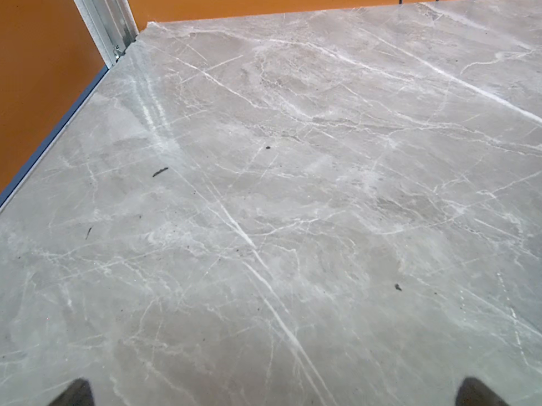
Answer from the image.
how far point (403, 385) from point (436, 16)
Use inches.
12.5 inches.
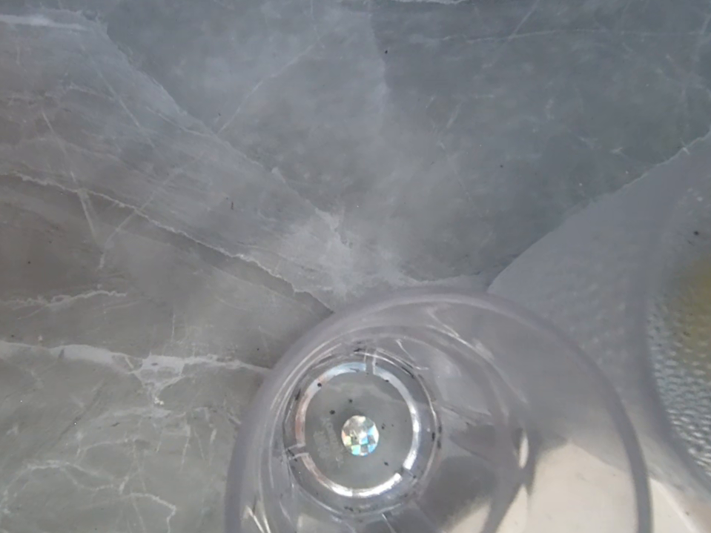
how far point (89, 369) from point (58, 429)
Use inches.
0.9 inches.
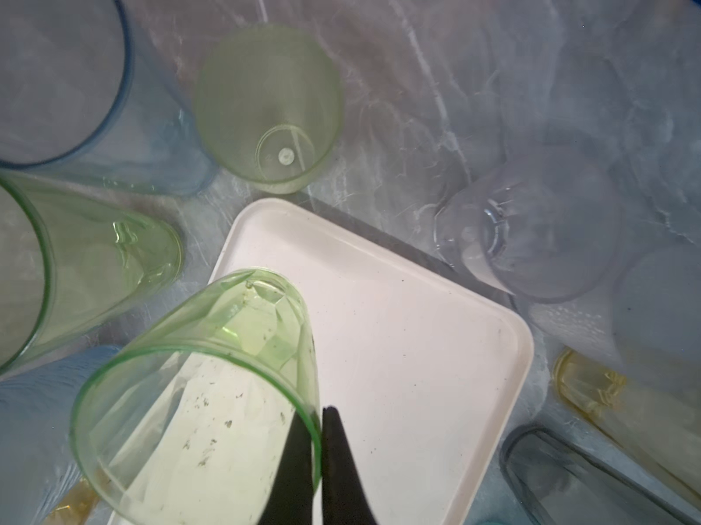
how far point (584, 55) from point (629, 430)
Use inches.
11.0 inches.
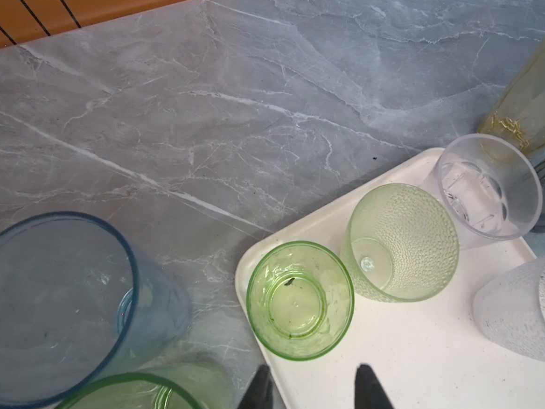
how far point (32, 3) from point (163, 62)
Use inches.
6.0 inches.
